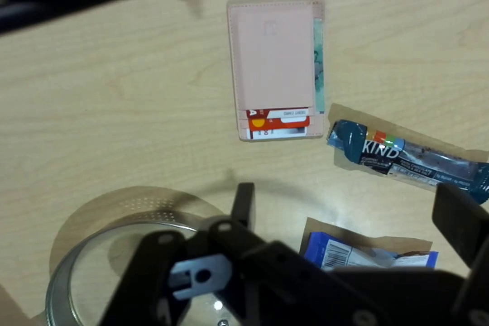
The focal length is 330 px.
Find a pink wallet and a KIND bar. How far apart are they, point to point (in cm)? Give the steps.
Pink wallet: pixel (275, 28), depth ≈ 27.2 cm
KIND bar: pixel (400, 159), depth ≈ 30.1 cm
Gap in the image plane ≈ 15.5 cm
Depth gap = 30.1 - 27.2 = 2.9 cm
Total distance = sqrt(gap in the image plane^2 + depth gap^2) = sqrt(15.5^2 + 2.9^2) = 15.8 cm
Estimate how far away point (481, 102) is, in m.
0.308
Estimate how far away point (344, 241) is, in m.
0.342
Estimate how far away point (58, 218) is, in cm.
31.9
